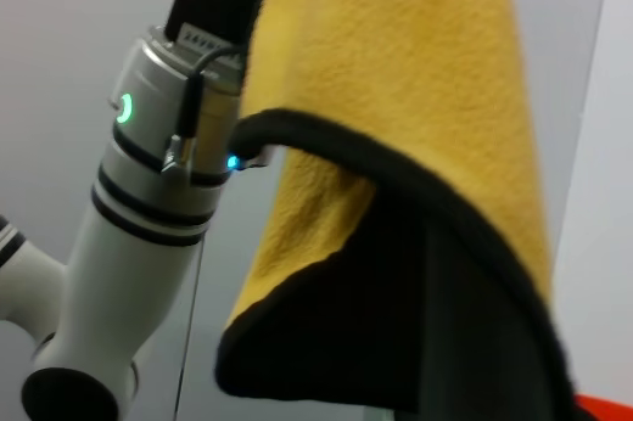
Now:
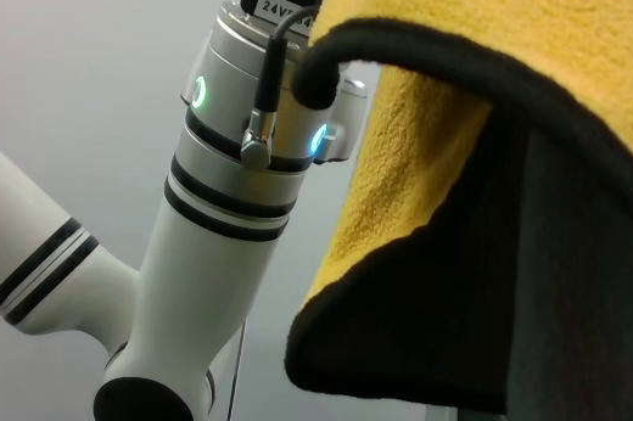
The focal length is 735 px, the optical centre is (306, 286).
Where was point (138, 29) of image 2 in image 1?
[84, 24]
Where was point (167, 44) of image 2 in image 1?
[114, 39]
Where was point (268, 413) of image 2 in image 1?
[214, 404]
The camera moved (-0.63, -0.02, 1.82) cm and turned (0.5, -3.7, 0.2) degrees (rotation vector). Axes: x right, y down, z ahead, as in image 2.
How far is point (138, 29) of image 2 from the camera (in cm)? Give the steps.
Match in image 1: (84, 24)
Lens distortion: small
With the camera's turn undone = (84, 24) rotated by (-0.5, 3.7, -0.2) degrees = (135, 36)
Shift in y = 36 - 29 = 7 px, too small to triangulate
Estimated depth ≈ 69.6 cm
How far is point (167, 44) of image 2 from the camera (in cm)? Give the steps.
Match in image 1: (114, 39)
Lens distortion: small
With the camera's turn undone = (114, 39) rotated by (-0.5, 3.7, -0.2) degrees = (164, 50)
Shift in y = 50 - 44 = 6 px, too small to triangulate
Estimated depth ≈ 70.3 cm
